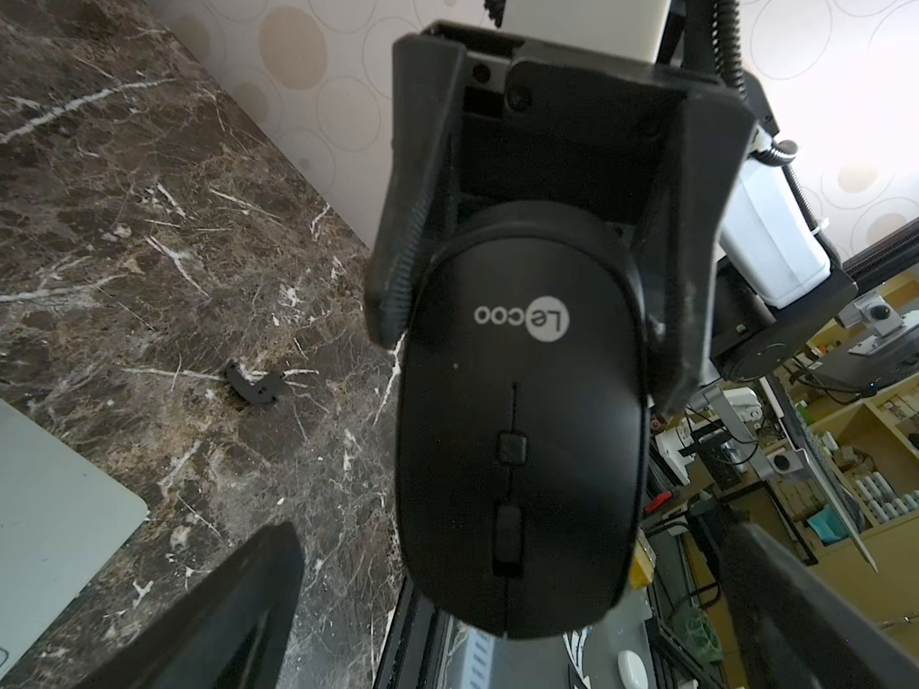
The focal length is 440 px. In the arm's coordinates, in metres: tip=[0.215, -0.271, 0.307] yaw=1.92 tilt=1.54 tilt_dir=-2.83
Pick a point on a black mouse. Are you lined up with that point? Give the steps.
Black mouse: pixel (519, 448)
Going straight down, the gripper lands at: (509, 546)
Error right in the picture ≈ -0.012 m (as if seen from straight overhead; perspective puts the point's pixel right of the landing spot)
Error up in the picture ≈ 0.009 m
Picture right, in the arm's axes = (cos(yaw), sin(yaw)) = (cos(1.92), sin(1.92)) = (-0.342, 0.940)
Picture up, in the arm's axes = (-sin(yaw), cos(yaw)) = (-0.940, -0.342)
Move = error right × picture right + error up × picture up = -0.012 × (-0.342, 0.940) + 0.009 × (-0.940, -0.342) = (-0.004, -0.014) m
Goal = tip + move = (0.215, -0.271) + (-0.004, -0.014) = (0.211, -0.285) m
Distance to move = √((-0.004)² + (-0.014)²) = 0.015 m
Lined up (within 0.02 m)? 0.015 < 0.02, so yes
